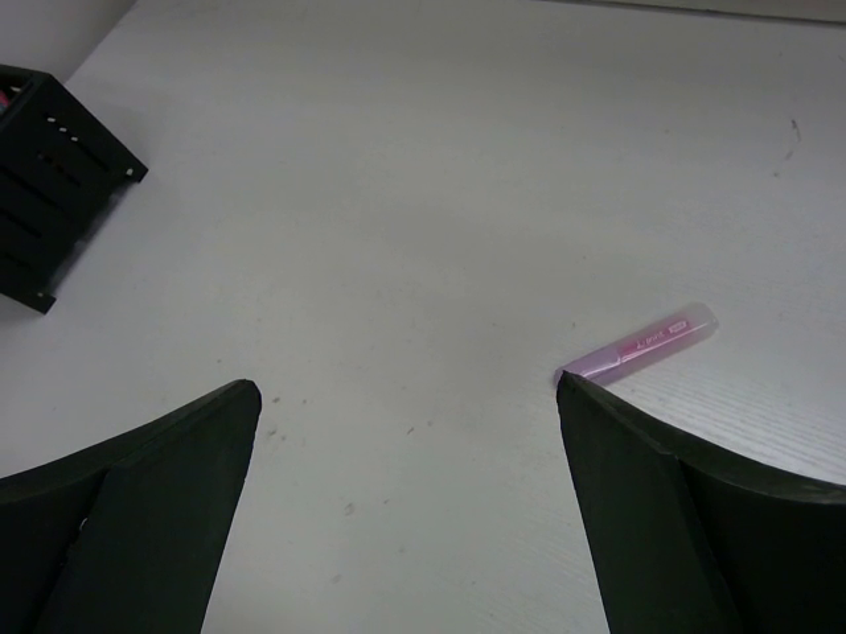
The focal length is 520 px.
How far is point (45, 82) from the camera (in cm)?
45.9
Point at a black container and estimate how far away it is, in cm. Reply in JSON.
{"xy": [66, 165], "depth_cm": 49.4}
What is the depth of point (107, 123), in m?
0.628
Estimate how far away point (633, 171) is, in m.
0.435
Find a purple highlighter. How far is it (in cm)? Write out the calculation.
Pixel: (692, 324)
Edge pixels: (628, 335), (643, 366)
Apparent size = sqrt((643 - 628)^2 + (366 - 335)^2) = 34 px
Physical size ≈ 2.4 cm
Depth = focal length * physical size / apparent size = 520 * 2.4 / 34 = 36.7 cm
